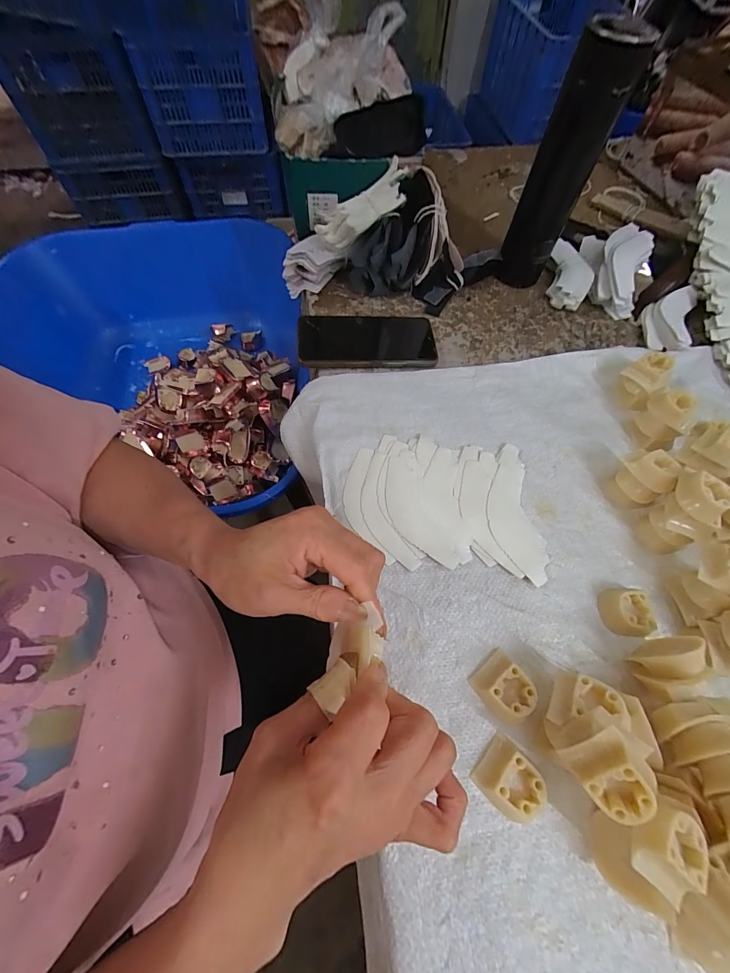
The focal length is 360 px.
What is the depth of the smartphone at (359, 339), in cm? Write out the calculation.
Edge pixels: (297, 342), (435, 342)
Physical size across the line of sight: about 16.6 cm
Size in pixels = 435 - 297 = 138 px
Distance from the camera = focal length * physical size / size in pixels = 360 * 16.6 / 138 = 43.3 cm
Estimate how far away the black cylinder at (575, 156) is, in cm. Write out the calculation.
Edge pixels: (632, 15), (498, 280)
Physical size across the line of sight: about 34.7 cm
Size in pixels = sqrt((632 - 498)^2 + (280 - 15)^2) = 297 px
Distance from the camera = focal length * physical size / size in pixels = 360 * 34.7 / 297 = 42.1 cm
